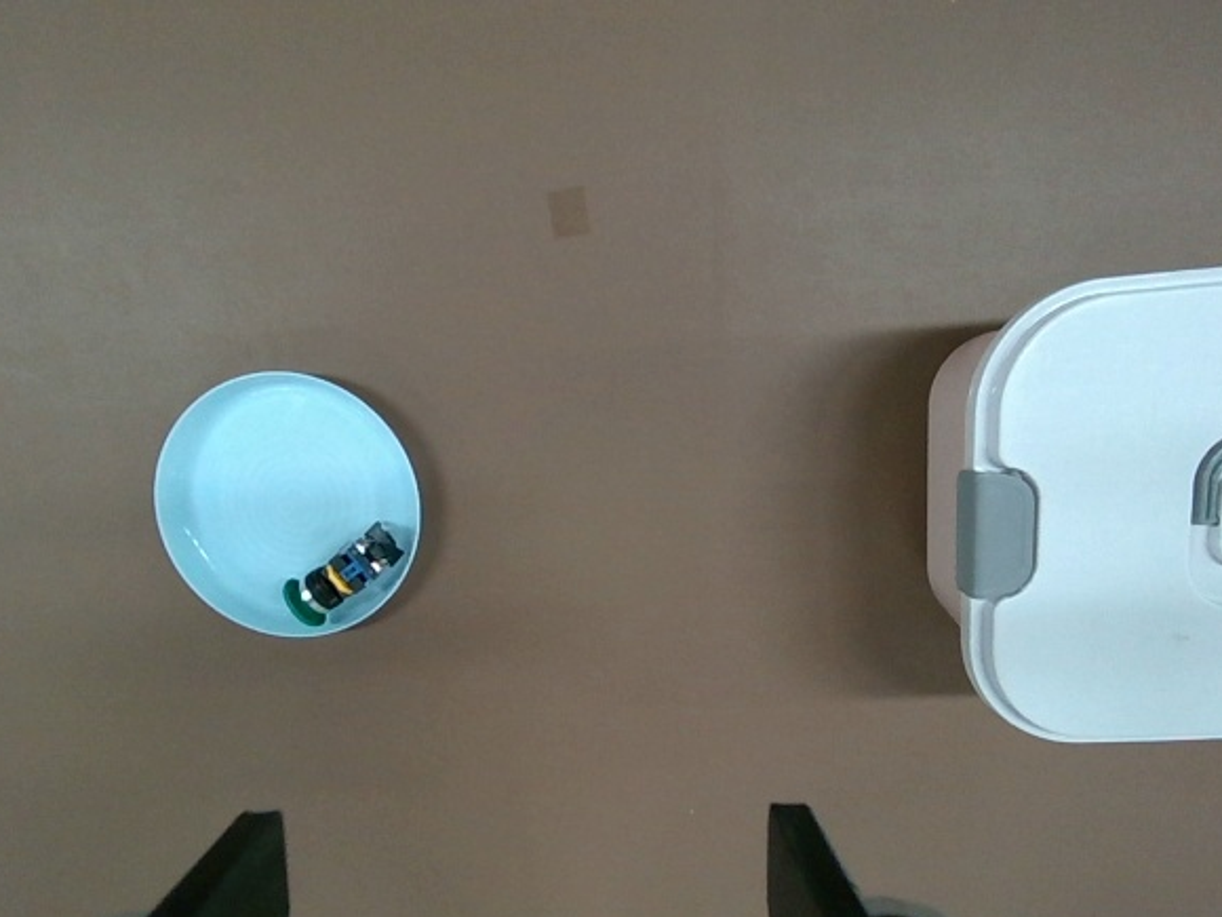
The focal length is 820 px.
What does the light blue plate measure across? Answer: 0.185 m
